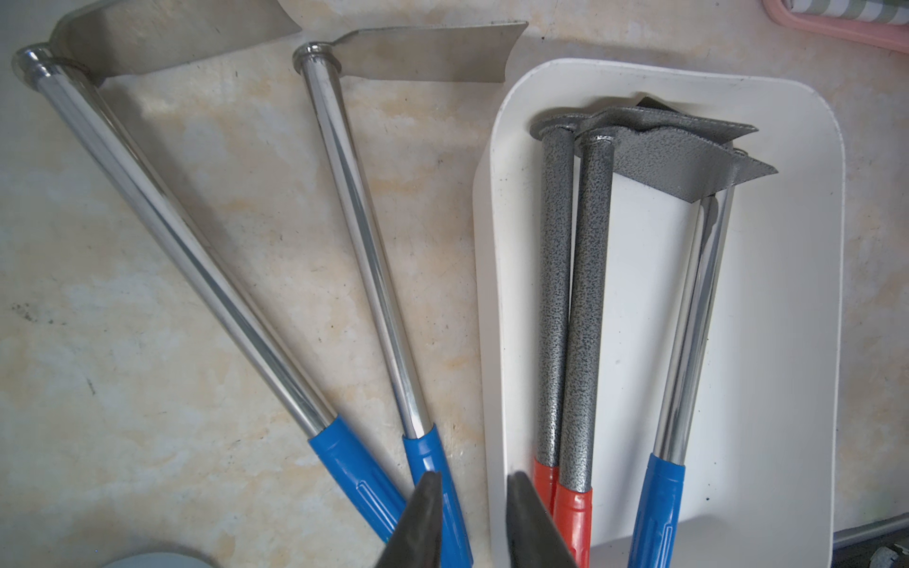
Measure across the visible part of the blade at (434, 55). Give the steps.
Real size ≈ 11.0 cm
Edge pixels: (337, 59), (510, 52)
Apparent size = √((510 − 337)² + (59 − 52)²) = 173 px
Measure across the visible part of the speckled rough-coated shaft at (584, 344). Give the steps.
Real size ≈ 23.3 cm
Edge pixels: (577, 491), (596, 129)
Apparent size = √((596 − 577)² + (491 − 129)²) = 362 px
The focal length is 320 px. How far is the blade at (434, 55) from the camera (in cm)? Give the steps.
Distance = focal length × real size ÷ apparent size = 320 × 11.0 ÷ 173 = 20.3 cm
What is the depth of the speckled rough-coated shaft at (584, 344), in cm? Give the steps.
Distance = focal length × real size ÷ apparent size = 320 × 23.3 ÷ 362 = 20.6 cm
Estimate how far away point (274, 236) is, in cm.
21.4
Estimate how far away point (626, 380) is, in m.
0.273
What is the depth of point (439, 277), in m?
0.240
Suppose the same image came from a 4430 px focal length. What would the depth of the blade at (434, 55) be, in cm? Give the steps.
Distance = focal length × real size ÷ apparent size = 4430 × 11.0 ÷ 173 = 281.7 cm
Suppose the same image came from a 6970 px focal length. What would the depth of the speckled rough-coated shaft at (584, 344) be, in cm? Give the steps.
Distance = focal length × real size ÷ apparent size = 6970 × 23.3 ÷ 362 = 448.6 cm
